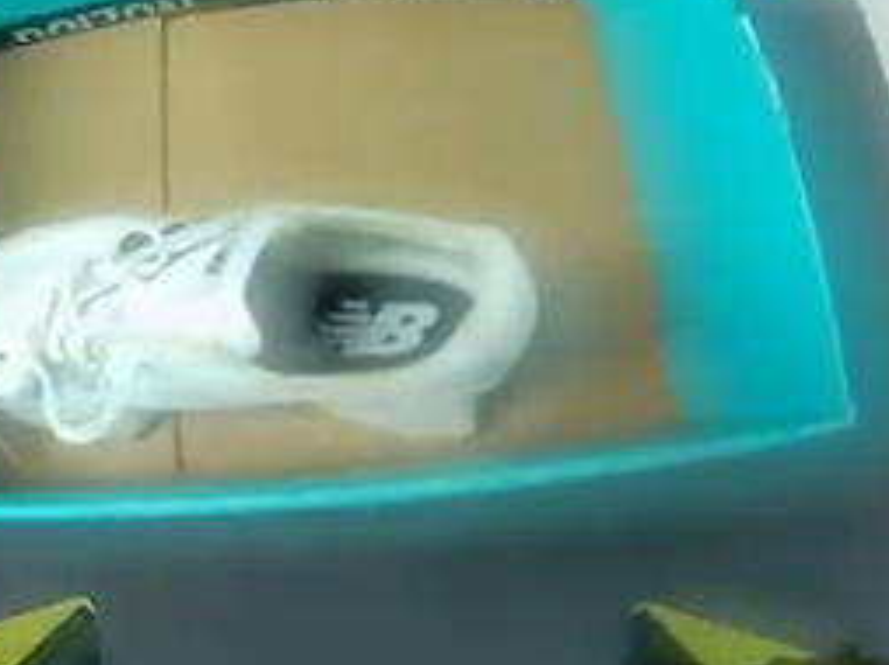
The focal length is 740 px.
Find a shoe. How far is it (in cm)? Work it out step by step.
Location: (89, 330)
Opposite edges: (229, 215), (232, 408)
Span in pixels = sqrt((232 - 229)^2 + (408 - 215)^2) = 193 px
Physical span ≈ 7.1 cm
Distance = focal length * physical span / span in pixels = 740 * 7.1 / 193 = 27.2 cm
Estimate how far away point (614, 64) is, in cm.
37.5
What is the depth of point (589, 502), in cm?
35.9
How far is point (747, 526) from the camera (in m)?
0.355
